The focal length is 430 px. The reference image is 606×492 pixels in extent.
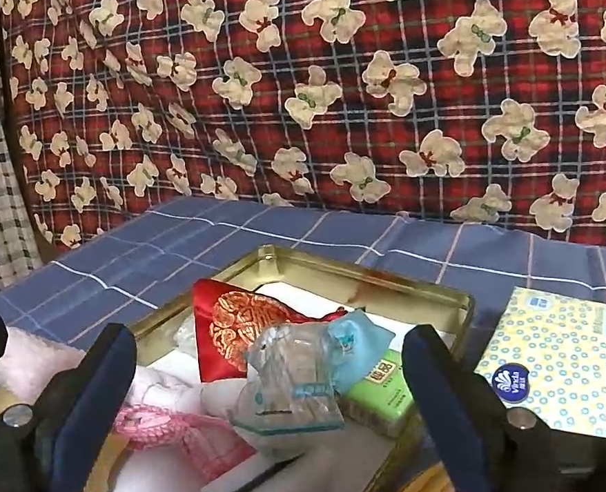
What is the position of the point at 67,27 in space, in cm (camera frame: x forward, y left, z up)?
(65.4, 45.6, 42.4)

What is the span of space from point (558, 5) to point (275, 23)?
0.32 m

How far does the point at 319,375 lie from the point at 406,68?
363 mm

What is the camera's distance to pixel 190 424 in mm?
210

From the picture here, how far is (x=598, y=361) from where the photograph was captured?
0.20 metres

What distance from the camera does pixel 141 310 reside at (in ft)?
1.26

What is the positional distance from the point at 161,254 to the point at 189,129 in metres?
0.22

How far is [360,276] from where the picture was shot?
1.105ft

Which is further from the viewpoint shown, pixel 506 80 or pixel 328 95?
pixel 328 95

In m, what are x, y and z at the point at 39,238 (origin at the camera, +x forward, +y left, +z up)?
(0.872, 0.624, 0.009)

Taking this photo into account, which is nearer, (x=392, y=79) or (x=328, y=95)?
(x=392, y=79)

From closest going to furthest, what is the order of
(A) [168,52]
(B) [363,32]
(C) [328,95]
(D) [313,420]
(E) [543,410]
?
(D) [313,420], (E) [543,410], (B) [363,32], (C) [328,95], (A) [168,52]

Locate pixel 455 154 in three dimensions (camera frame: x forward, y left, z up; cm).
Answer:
(44.6, -17.1, 9.9)

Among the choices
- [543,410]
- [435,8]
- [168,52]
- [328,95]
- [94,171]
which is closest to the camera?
[543,410]

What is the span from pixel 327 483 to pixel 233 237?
379mm

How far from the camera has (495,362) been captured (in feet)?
0.72

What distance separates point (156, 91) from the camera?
584mm

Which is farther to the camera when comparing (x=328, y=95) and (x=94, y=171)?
(x=94, y=171)

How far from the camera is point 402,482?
206 mm

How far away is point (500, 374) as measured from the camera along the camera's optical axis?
209mm

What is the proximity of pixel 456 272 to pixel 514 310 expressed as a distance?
0.15m

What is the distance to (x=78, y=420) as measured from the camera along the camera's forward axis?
70 mm

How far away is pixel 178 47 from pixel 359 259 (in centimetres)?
38.1
